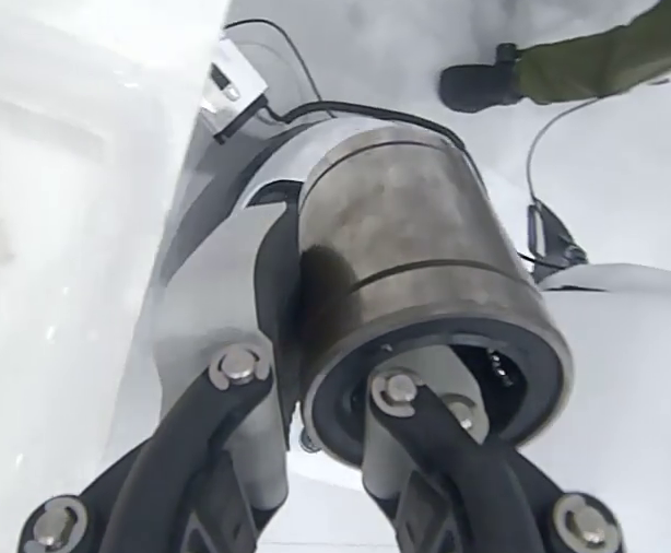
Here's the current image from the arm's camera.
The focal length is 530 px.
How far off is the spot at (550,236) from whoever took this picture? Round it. 95 cm
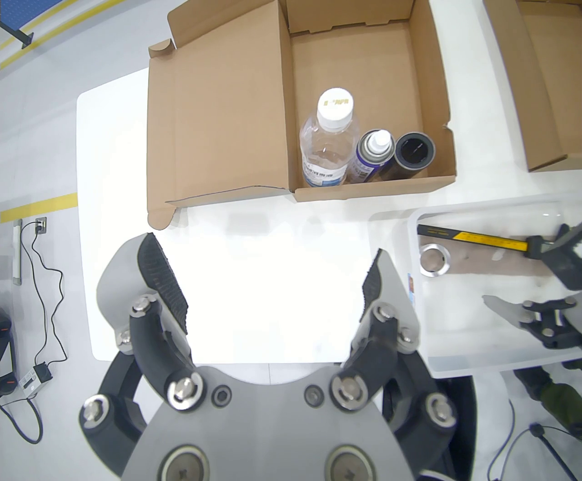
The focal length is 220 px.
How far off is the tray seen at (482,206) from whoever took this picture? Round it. 31 cm
